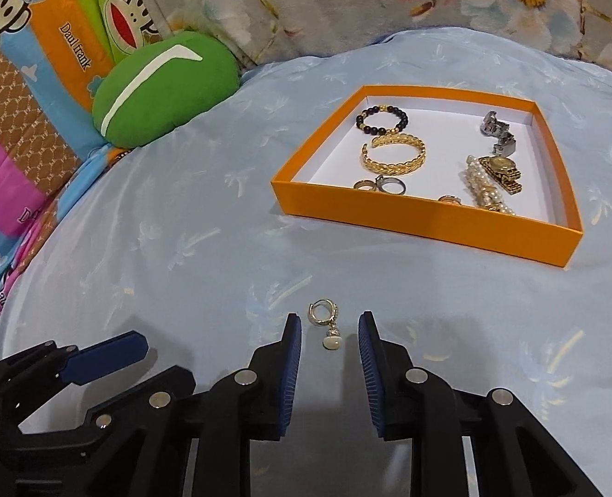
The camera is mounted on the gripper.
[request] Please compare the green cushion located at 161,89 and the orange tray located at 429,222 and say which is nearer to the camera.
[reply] orange tray
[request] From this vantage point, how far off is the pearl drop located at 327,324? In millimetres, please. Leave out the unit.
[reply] 150
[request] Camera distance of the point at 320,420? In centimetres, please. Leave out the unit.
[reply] 11.7
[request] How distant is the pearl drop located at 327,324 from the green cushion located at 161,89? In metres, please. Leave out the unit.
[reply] 0.588
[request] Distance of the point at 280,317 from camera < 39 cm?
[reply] yes
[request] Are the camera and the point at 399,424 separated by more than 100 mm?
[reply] no
